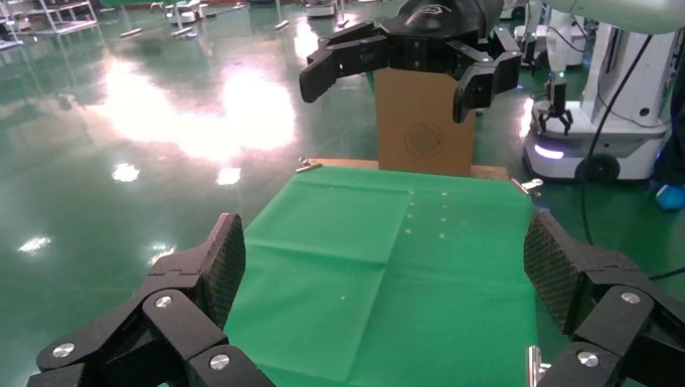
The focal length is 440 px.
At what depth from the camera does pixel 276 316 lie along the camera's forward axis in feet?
2.458

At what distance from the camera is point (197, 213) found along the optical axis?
100.04 inches

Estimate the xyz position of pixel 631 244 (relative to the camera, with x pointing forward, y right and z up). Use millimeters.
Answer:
(1944, 1322, -235)

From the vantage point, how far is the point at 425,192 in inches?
42.01

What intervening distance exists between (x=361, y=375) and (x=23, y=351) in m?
1.740

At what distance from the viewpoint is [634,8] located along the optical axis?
52.8cm

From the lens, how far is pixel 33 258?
2.229 meters

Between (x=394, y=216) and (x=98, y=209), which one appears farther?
(x=98, y=209)

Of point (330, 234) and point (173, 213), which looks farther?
point (173, 213)

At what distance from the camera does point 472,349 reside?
2.191 ft

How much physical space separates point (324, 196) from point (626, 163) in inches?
78.26

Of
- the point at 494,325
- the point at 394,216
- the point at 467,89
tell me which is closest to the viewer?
the point at 467,89

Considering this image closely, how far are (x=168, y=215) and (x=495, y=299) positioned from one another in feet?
7.176

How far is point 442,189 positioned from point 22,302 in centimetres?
197.0

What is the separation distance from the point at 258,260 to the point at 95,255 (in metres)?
1.752

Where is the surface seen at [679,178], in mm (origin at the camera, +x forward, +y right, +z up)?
(2134, 1697, 76)

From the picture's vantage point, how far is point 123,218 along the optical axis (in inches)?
99.22

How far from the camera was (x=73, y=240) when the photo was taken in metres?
2.349

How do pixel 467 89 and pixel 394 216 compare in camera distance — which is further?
pixel 394 216

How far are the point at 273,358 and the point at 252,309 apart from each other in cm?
11.8

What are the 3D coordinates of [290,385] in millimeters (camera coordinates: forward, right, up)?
(634, -76, -281)

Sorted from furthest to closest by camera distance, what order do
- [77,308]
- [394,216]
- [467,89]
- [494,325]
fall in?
[77,308], [394,216], [494,325], [467,89]

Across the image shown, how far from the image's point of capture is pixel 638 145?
7.276 ft
